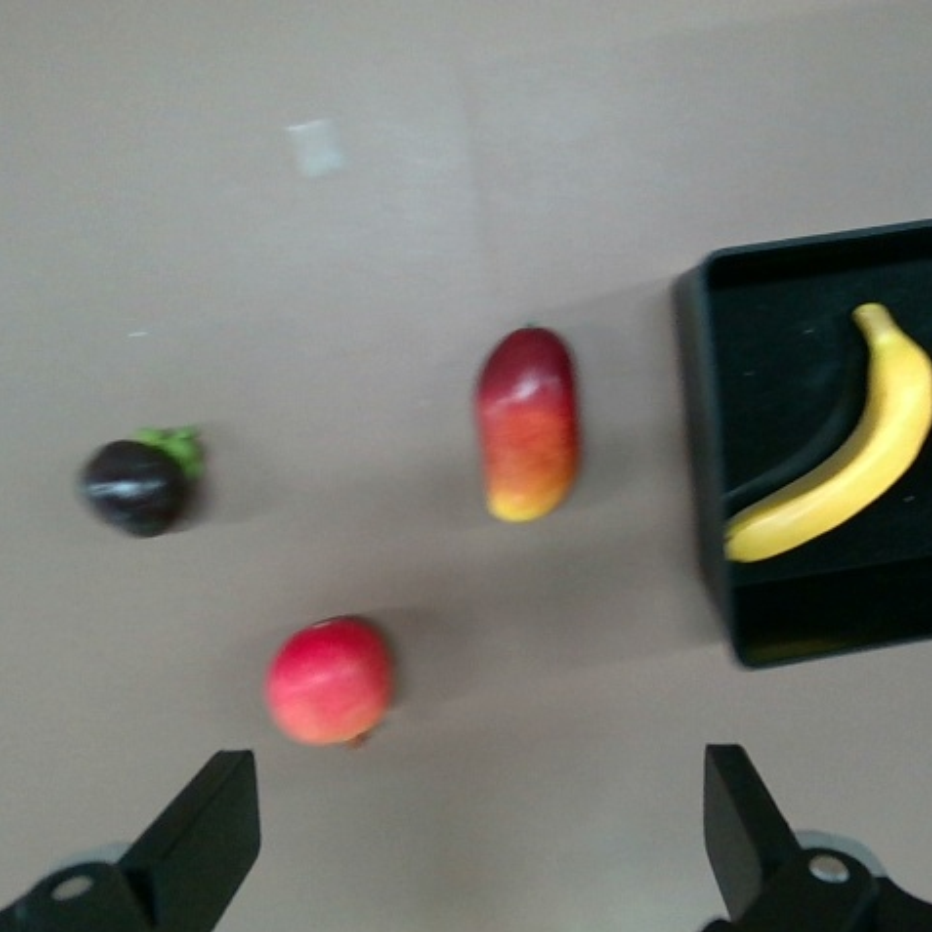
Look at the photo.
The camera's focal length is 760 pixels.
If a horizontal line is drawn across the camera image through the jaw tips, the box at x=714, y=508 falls above it.
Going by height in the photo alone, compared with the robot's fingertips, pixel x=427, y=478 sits higher.
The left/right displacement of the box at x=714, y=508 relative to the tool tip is 11.3cm to the right.
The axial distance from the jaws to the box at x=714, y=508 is 27.3cm.
